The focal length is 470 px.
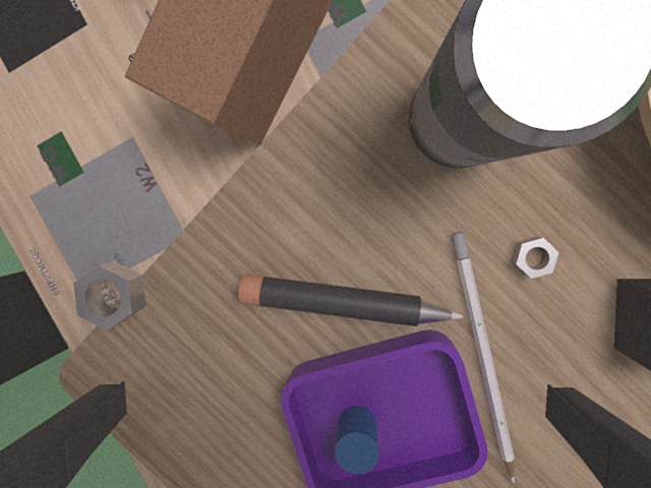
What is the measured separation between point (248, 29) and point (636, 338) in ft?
0.765

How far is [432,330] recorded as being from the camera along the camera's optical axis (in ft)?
0.863

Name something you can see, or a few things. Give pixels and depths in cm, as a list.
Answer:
- nut [544,262]: 25.0 cm
- tray [400,408]: 26.8 cm
- box [227,57]: 17.4 cm
- marker [340,301]: 25.0 cm
- pencil [483,350]: 25.7 cm
- can [531,78]: 11.9 cm

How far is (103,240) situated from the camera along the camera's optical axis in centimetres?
27.5

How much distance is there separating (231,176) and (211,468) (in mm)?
177

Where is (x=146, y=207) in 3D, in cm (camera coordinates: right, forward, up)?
(-10.3, 27.0, 2.1)

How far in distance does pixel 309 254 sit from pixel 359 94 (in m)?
0.092

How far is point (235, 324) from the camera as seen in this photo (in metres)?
0.274

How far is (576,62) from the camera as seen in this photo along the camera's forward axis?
0.388 ft

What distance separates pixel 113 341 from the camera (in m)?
0.281

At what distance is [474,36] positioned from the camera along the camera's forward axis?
11.9 cm

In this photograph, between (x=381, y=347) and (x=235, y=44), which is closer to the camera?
(x=235, y=44)

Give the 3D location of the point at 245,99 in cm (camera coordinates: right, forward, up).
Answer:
(-3.4, 19.7, 6.1)

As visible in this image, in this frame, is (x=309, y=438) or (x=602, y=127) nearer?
(x=602, y=127)

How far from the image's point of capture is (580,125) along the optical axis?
0.120 m

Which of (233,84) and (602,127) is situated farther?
(233,84)

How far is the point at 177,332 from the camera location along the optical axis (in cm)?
27.7

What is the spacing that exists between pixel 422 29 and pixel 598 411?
20.8 cm
